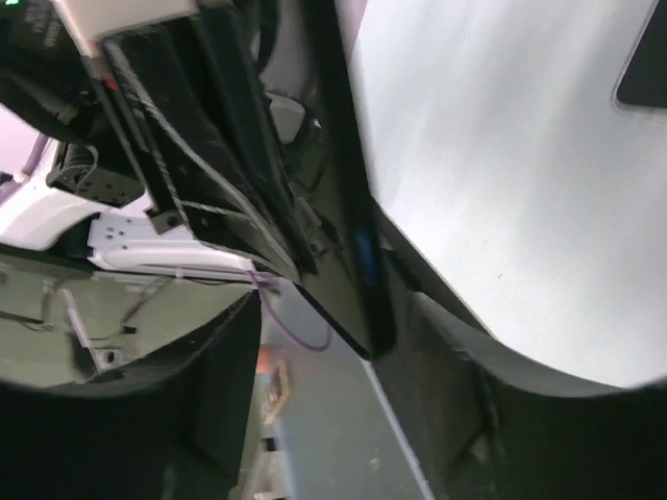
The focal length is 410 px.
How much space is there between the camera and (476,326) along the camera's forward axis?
0.352m

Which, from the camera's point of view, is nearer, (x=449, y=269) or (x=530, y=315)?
(x=530, y=315)

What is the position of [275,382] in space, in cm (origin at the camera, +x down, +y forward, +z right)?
(26.8, 83.8, -12.9)

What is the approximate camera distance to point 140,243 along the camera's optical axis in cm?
49.0

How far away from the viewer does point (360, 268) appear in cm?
12.2

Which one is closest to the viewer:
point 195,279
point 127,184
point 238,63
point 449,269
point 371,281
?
point 371,281

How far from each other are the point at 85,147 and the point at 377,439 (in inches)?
16.06

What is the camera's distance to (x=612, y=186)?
25.4 centimetres

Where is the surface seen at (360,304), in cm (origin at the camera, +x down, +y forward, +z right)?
(1.7, 13.2, 0.7)

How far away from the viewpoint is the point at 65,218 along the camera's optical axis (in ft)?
1.283

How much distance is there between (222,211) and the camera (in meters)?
0.196

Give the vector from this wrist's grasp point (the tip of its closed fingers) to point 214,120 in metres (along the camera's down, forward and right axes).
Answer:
(-0.074, 0.026, -0.052)

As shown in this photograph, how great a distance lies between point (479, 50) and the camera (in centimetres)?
38.8

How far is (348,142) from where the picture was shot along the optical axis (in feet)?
0.332

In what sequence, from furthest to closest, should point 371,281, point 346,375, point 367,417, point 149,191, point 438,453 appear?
point 346,375
point 367,417
point 149,191
point 371,281
point 438,453

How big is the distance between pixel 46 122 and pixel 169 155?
4.26 inches

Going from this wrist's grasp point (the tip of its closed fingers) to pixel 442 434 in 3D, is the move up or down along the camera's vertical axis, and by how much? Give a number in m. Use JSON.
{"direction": "down", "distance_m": 0.028}

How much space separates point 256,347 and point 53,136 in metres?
0.215

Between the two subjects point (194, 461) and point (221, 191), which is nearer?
point (194, 461)

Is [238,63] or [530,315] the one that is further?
[530,315]

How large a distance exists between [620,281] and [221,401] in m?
0.247

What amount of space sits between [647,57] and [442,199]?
20.5 centimetres

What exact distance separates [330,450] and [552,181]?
0.469 m

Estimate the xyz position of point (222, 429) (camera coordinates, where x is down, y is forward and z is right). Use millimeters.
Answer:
(42, 96, -27)

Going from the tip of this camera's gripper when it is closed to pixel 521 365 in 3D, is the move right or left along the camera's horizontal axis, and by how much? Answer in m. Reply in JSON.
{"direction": "right", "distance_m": 0.038}

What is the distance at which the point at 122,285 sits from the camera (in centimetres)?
82.3

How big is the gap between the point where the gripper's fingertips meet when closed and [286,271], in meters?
0.039
